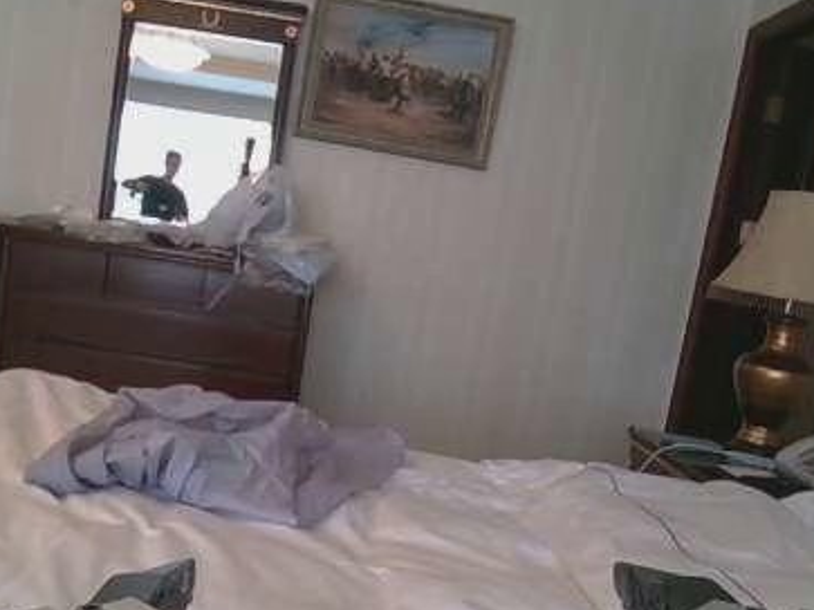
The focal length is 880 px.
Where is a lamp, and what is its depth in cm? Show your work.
Pixel: (799, 256)
Endpoints: (779, 190), (803, 402)
Apparent size = √((803 - 779)² + (402 - 190)²) = 213 px
Actual size ≈ 58.1 cm
Distance from the camera = focal length × actual size / apparent size = 880 × 58.1 / 213 = 240.0 cm
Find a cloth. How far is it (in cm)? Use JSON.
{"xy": [265, 460], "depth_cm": 127.6}
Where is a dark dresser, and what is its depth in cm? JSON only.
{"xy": [111, 315], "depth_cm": 321.5}
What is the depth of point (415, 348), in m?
3.725
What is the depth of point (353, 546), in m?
1.167
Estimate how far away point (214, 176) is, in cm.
356.7
